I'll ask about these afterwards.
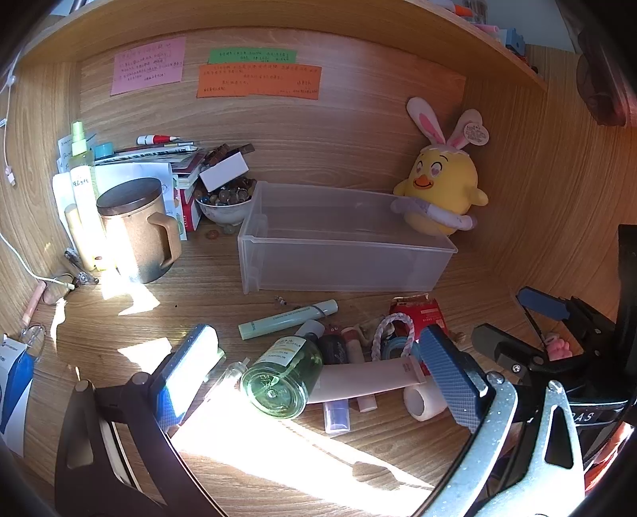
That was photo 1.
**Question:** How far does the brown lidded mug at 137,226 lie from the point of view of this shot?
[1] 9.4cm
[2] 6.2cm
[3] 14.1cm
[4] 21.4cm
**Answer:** [4]

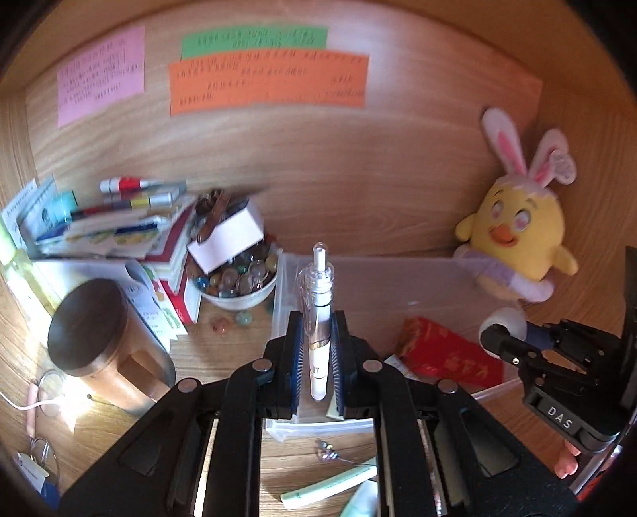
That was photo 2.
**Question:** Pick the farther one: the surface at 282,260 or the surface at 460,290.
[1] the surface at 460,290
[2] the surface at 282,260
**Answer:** [1]

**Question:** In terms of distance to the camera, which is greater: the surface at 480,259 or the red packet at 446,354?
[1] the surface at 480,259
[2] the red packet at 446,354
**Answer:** [1]

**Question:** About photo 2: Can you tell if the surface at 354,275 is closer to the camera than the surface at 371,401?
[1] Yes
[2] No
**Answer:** [2]

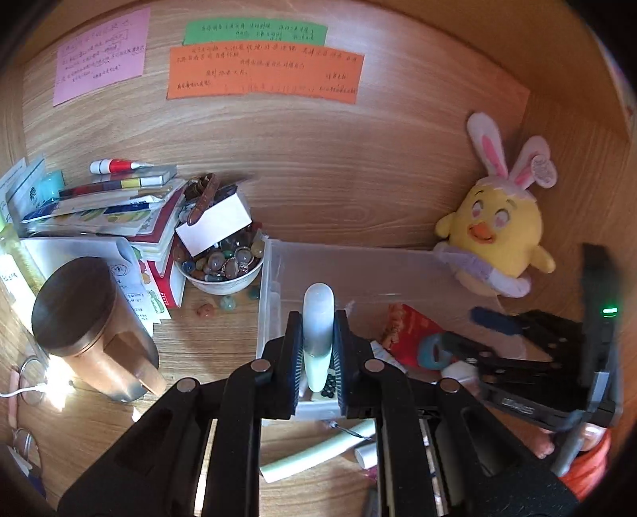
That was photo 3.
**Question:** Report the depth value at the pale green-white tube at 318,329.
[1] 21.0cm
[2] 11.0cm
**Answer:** [2]

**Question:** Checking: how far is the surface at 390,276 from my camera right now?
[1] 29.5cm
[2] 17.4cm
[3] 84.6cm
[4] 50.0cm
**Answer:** [1]

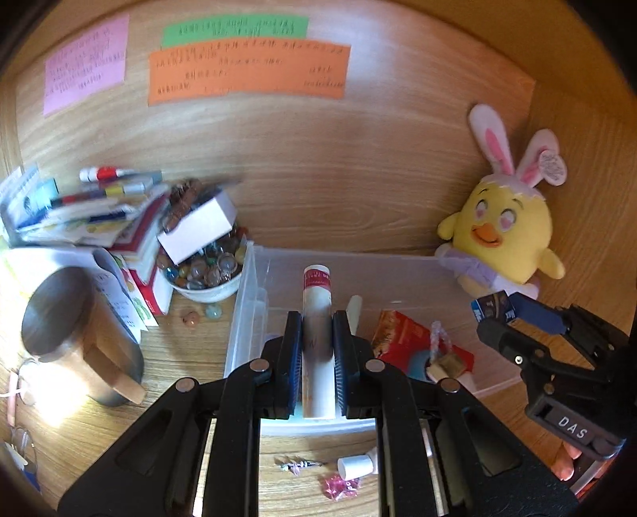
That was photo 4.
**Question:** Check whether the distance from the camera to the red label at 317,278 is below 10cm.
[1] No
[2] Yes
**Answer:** [1]

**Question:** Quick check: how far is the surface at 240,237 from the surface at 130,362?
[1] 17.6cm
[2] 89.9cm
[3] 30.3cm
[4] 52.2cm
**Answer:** [1]

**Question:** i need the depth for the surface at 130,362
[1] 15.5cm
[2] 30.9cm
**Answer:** [1]

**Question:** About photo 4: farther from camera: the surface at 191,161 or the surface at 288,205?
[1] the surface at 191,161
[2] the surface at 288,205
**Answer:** [2]

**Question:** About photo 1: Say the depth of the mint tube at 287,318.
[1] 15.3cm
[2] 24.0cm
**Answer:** [2]

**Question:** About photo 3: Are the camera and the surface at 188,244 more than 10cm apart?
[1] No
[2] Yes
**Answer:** [2]

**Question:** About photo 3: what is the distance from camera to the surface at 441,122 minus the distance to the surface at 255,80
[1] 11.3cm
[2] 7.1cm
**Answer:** [2]

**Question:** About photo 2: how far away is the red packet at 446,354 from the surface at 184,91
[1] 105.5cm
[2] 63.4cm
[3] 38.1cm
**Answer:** [3]

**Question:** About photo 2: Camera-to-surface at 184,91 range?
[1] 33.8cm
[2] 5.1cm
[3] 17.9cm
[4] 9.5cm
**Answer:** [3]

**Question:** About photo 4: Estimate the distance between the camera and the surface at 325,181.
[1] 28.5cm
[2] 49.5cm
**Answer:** [1]

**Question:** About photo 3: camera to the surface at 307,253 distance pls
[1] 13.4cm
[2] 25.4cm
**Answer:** [2]

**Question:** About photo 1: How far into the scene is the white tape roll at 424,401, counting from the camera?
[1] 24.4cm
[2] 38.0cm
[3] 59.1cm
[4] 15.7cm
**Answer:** [4]

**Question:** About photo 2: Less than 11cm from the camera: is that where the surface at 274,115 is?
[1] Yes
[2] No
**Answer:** [2]

